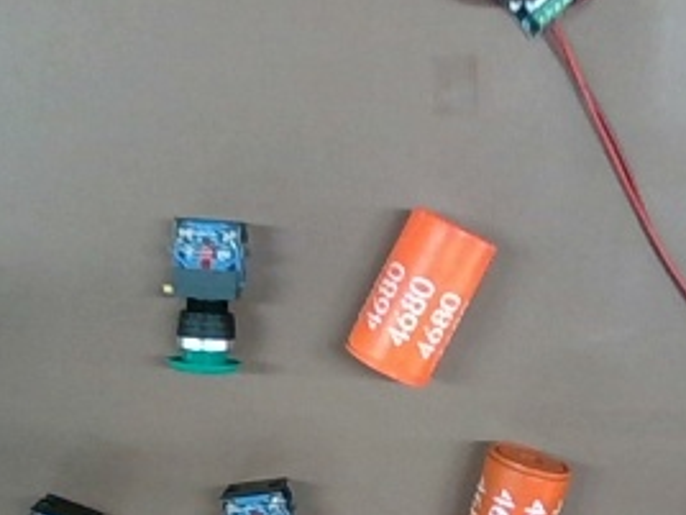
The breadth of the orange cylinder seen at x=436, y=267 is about 4.4 centimetres.
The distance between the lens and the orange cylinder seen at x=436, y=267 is 48.2 centimetres.
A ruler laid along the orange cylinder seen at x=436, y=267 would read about 8.0 centimetres.
